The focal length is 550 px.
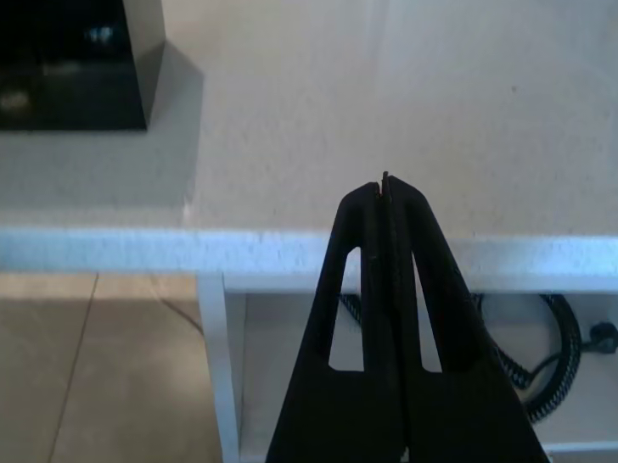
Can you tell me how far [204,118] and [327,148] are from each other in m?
0.09

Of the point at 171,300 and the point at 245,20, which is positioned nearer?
the point at 245,20

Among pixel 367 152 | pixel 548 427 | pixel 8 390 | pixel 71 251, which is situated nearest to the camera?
pixel 71 251

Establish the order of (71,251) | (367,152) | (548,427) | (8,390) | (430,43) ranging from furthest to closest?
(8,390) → (548,427) → (430,43) → (367,152) → (71,251)

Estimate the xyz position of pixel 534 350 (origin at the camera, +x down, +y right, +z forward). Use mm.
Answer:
(155, 294, 697)

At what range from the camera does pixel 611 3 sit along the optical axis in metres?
0.55

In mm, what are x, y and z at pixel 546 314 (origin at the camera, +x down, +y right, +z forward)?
(113, 325, 731)

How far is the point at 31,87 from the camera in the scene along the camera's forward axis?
34.1cm

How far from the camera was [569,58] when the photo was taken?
46.8cm

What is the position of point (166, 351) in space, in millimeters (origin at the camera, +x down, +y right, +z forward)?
(255, -301, 1184)

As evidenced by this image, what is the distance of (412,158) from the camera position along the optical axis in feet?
1.22

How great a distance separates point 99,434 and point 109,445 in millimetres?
30

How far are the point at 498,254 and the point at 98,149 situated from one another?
26.6 centimetres

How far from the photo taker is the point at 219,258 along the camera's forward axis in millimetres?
329

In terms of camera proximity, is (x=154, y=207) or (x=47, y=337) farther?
(x=47, y=337)

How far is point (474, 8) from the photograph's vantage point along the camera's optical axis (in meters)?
0.52

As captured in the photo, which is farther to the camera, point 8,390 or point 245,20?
point 8,390

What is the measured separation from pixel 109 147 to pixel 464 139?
0.24m

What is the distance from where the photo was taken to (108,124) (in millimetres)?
365

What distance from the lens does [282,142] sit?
14.80 inches

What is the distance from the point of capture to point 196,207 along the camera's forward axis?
1.096ft

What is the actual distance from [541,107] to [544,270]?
0.14 m

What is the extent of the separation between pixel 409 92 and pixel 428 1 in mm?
154
